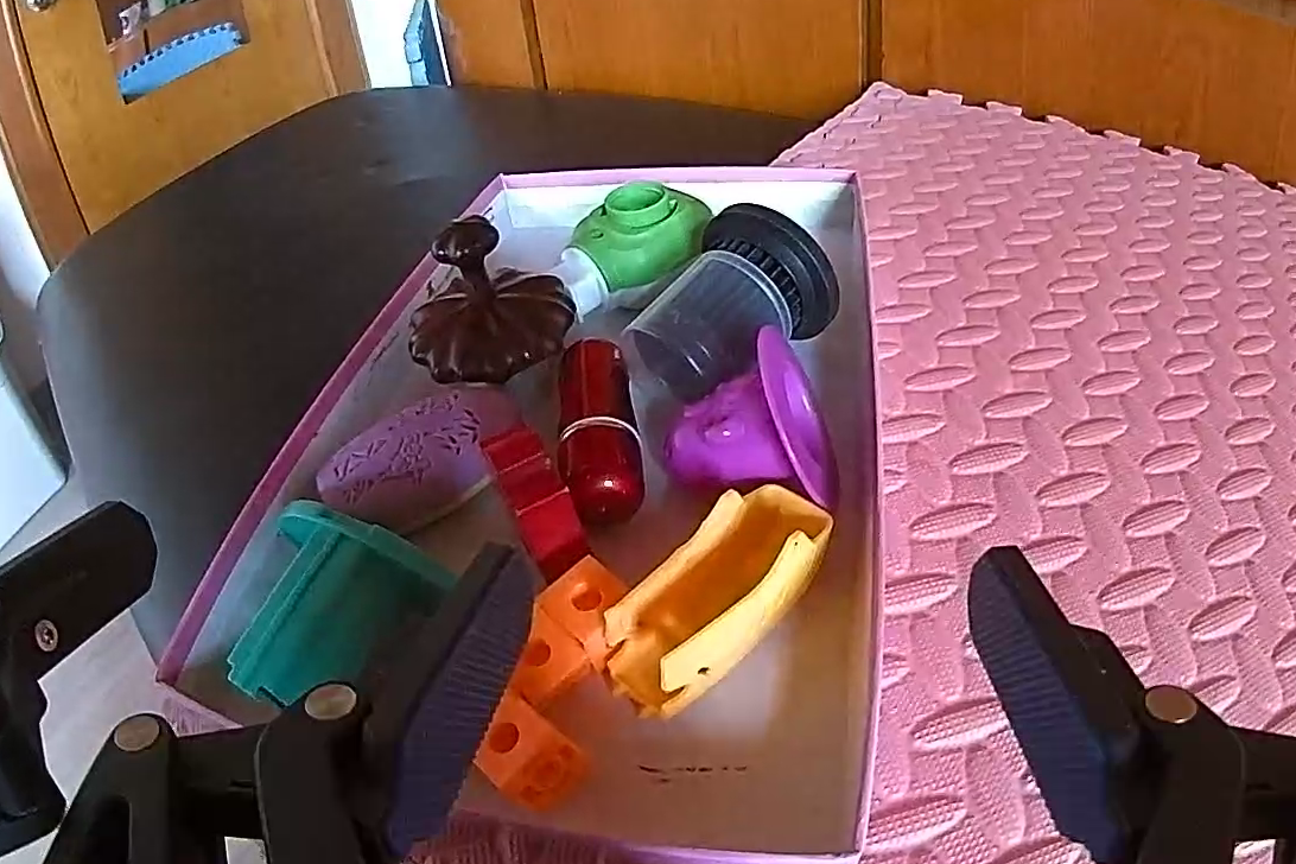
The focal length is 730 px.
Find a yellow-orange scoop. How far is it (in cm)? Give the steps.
Position in the image: (735, 578)
Edge pixels: (674, 553), (759, 639)
Size in the image = sqrt((759 - 674)^2 + (639 - 553)^2) = 121 px
Physical size ≈ 3.1 cm
Distance = focal length * physical size / size in the image = 730 * 3.1 / 121 = 18.7 cm
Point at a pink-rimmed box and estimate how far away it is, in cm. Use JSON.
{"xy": [754, 782], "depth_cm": 15.4}
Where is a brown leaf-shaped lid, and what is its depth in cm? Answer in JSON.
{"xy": [490, 326], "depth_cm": 24.6}
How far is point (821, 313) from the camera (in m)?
0.246
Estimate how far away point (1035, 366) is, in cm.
27.5
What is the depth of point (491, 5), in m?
0.713
